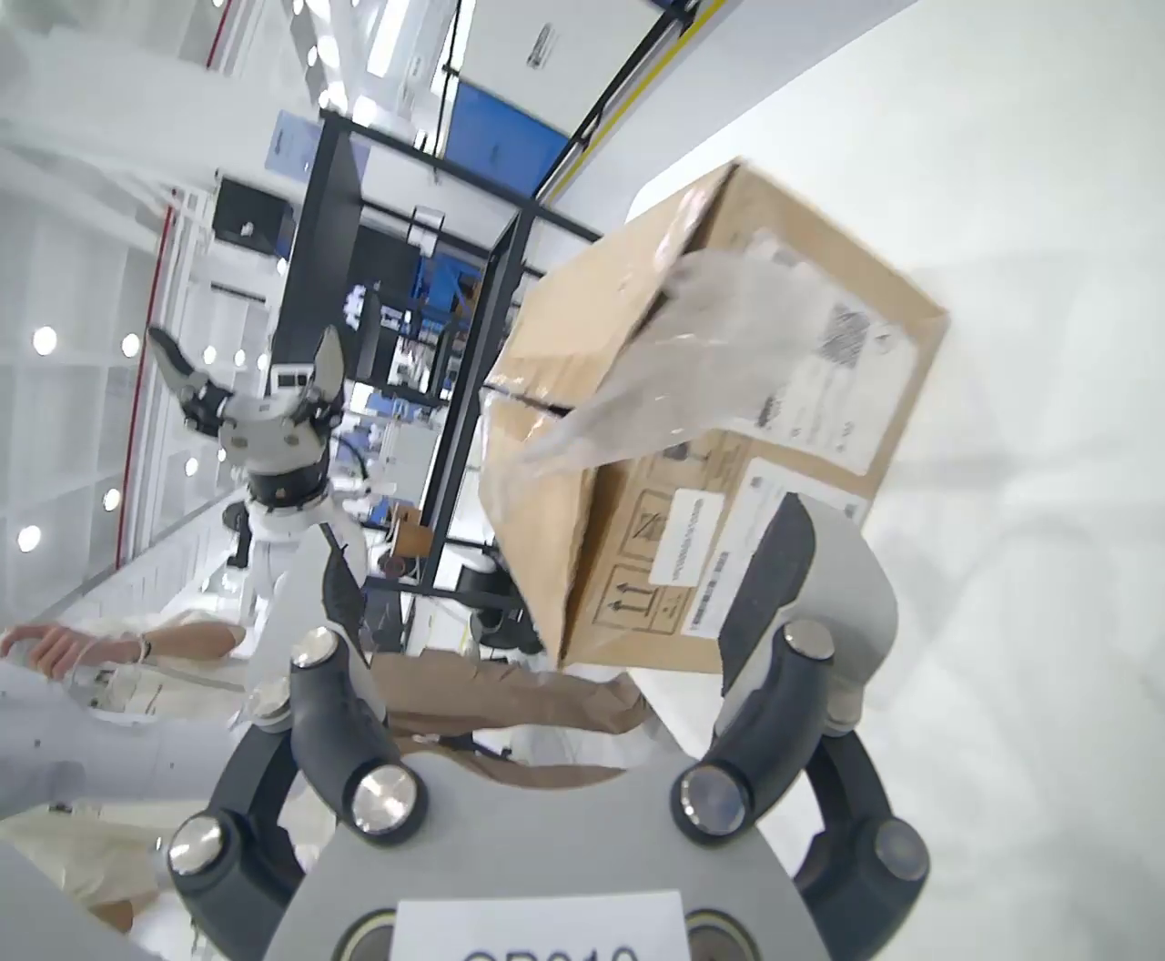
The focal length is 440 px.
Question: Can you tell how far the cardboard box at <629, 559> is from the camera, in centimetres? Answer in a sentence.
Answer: The estimated depth of the cardboard box at <629, 559> from the camera is 20.9 cm.

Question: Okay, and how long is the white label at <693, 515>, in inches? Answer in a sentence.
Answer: Tip to tip, the white label at <693, 515> measures about 2.0 in.

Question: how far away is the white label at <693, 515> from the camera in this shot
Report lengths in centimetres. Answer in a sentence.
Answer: From the viewpoint of this photo, the white label at <693, 515> is 21.3 cm away.

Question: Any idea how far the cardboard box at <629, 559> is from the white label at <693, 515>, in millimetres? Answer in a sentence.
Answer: The vector from the cardboard box at <629, 559> to the white label at <693, 515> has a length of 38 mm.

